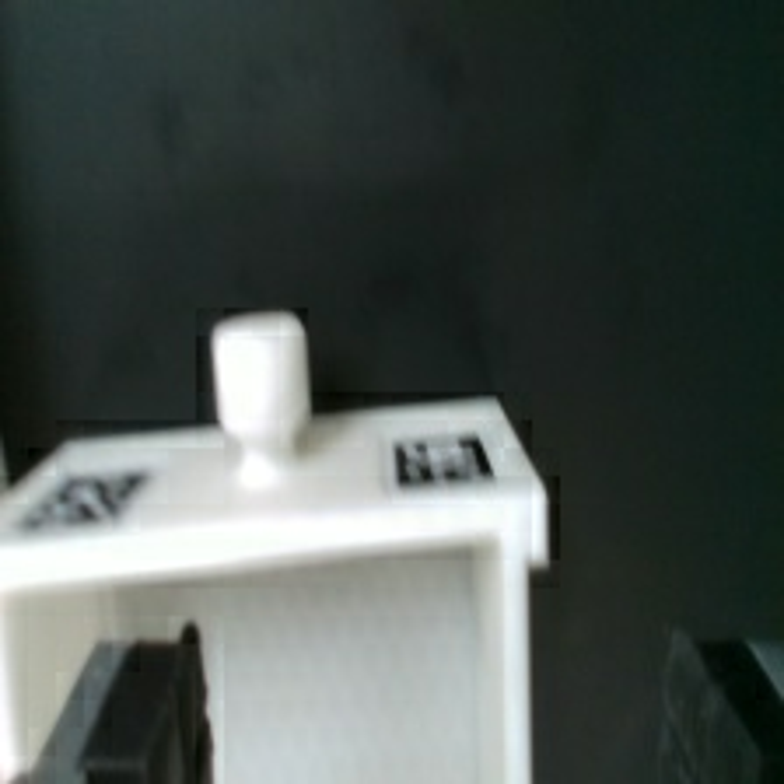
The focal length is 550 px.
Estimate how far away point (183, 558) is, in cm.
10.9
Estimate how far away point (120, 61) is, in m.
0.13
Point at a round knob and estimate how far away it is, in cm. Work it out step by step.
Location: (260, 362)
Opposite edges: (219, 391), (306, 386)
Apparent span = sqrt((306 - 219)^2 + (391 - 386)^2) = 87 px
Actual span ≈ 1.8 cm
Depth = focal length * actual span / apparent span = 550 * 1.8 / 87 = 11.4 cm
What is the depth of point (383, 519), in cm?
11.1
